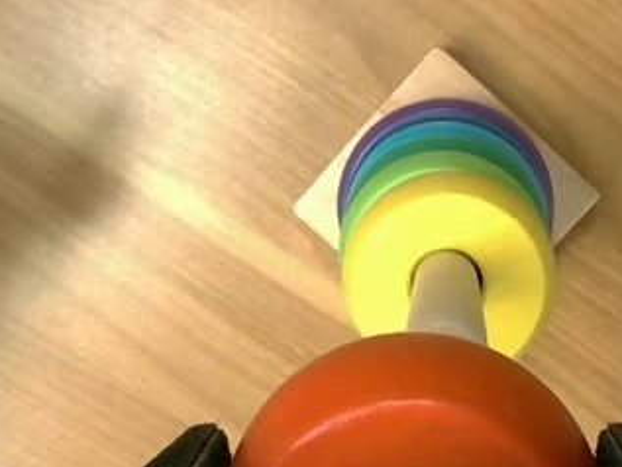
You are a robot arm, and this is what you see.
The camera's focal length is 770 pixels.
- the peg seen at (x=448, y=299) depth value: 13.9 cm
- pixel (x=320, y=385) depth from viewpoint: 8.6 cm
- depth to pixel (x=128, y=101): 31.9 cm
